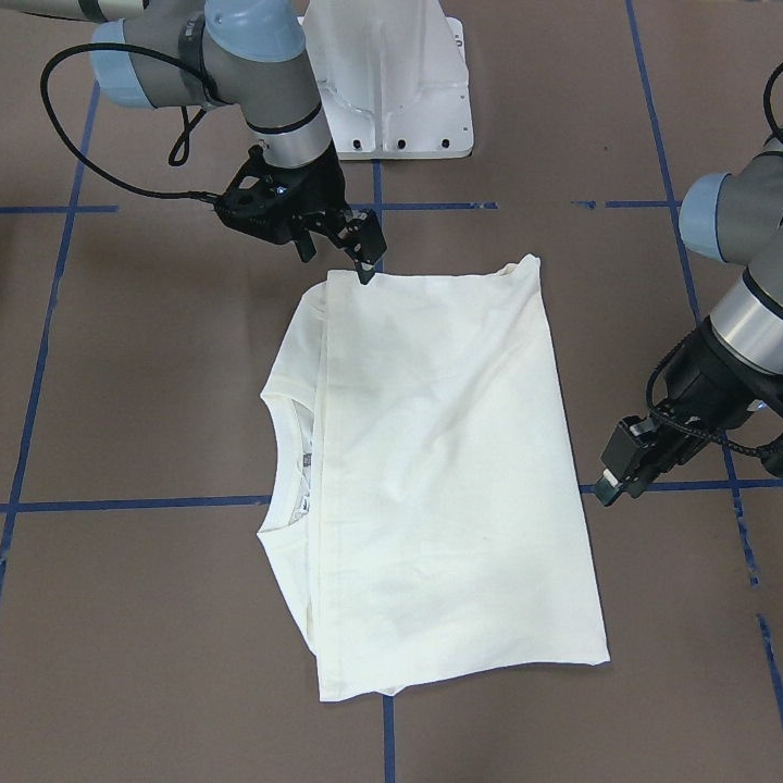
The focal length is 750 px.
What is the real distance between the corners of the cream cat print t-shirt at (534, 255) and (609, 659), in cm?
47.3
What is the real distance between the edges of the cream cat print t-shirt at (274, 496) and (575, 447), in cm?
34.1
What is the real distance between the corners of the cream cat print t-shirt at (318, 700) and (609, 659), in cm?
29.6
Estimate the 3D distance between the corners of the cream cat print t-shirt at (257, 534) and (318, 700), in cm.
18.2
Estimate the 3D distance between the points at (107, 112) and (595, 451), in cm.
79.4
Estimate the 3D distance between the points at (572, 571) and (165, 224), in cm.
66.5
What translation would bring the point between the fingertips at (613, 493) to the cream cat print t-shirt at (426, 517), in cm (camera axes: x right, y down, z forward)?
-17.0, 4.3, 13.7
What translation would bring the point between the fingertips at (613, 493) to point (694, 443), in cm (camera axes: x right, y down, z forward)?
5.3, -4.9, -5.6
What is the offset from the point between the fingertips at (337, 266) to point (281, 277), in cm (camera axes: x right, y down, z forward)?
-7.9, 0.4, 5.7
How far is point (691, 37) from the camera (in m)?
1.162
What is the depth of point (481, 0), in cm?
116.6
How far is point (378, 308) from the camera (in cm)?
91.9
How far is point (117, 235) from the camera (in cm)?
96.3
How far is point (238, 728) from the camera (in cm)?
72.8
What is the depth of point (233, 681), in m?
0.749
